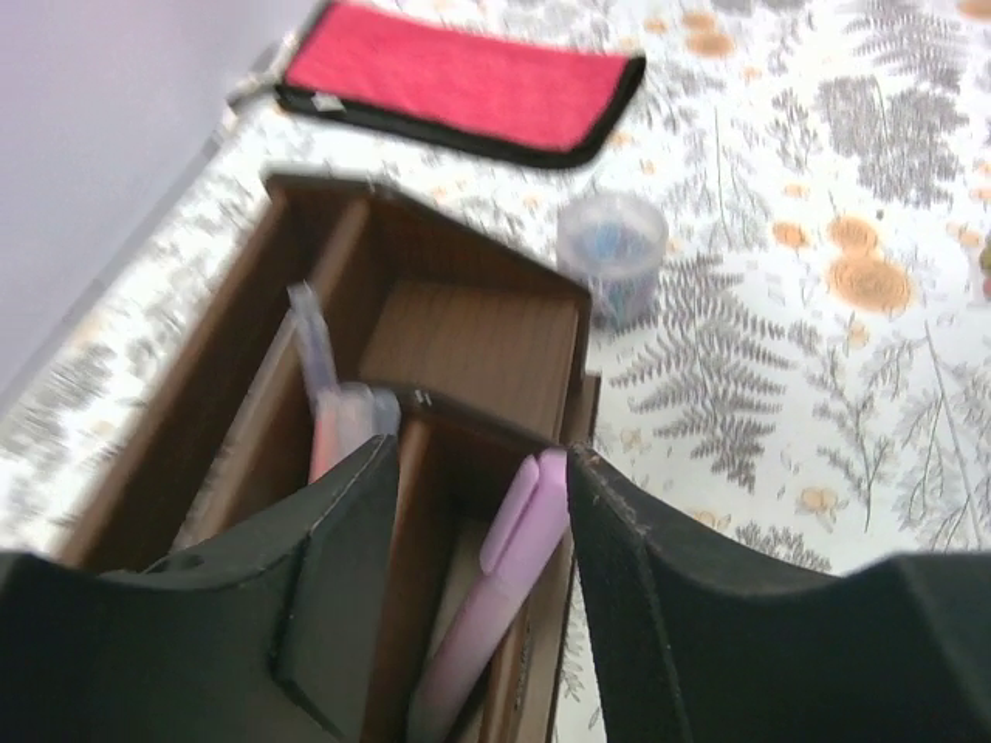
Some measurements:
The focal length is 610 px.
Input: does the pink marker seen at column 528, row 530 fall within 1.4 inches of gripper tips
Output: no
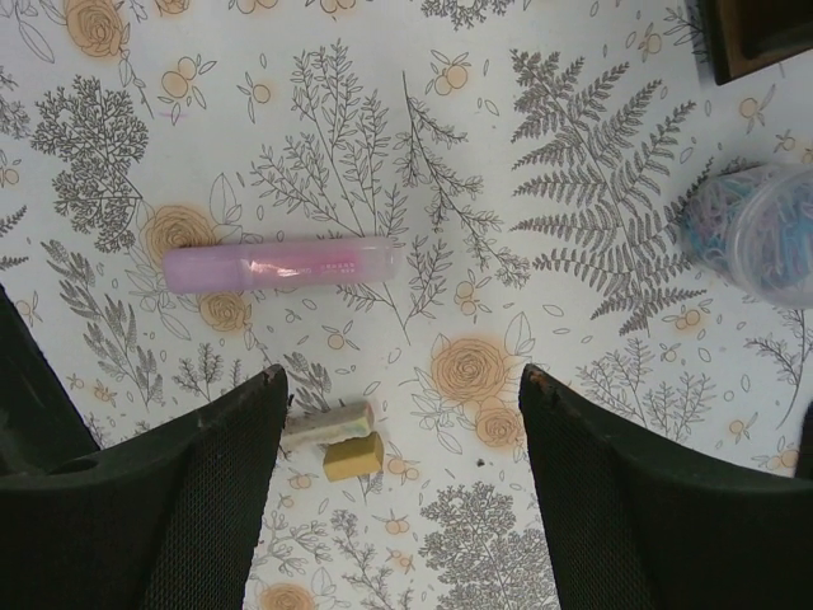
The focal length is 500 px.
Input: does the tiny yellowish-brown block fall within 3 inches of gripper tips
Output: no
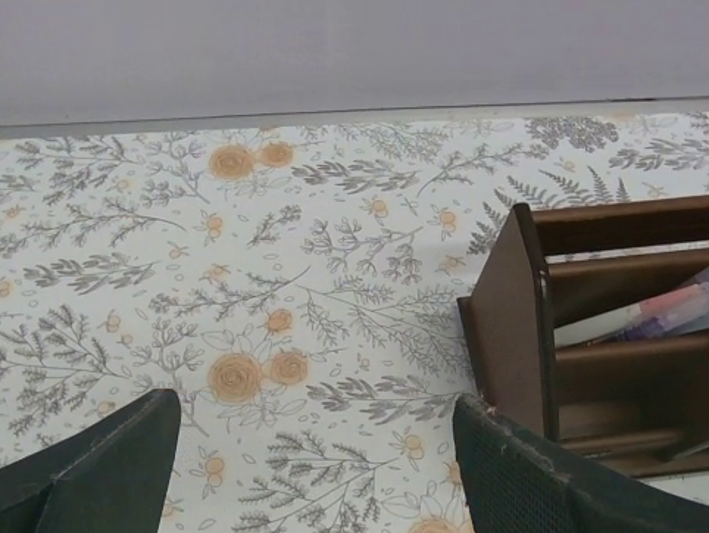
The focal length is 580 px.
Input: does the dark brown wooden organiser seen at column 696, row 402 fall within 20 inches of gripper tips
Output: yes
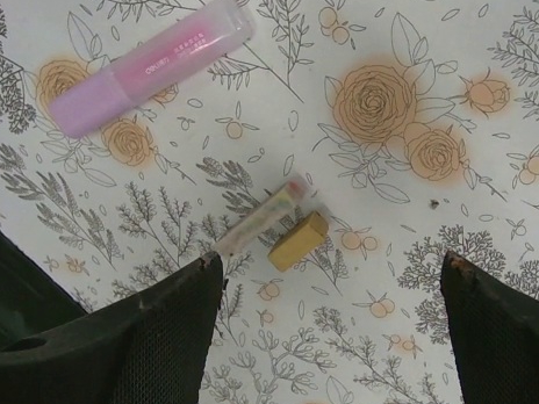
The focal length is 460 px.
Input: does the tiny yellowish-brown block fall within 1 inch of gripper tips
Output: no
